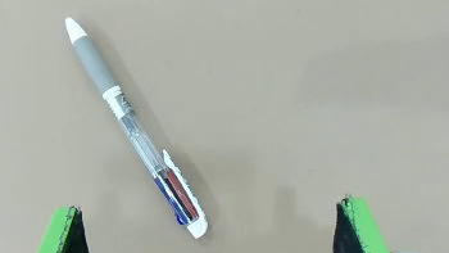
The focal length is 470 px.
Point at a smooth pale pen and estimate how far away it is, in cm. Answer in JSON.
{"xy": [134, 130], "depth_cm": 24.4}
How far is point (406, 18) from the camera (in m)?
0.24
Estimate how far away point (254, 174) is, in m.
0.24
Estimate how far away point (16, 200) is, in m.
0.26
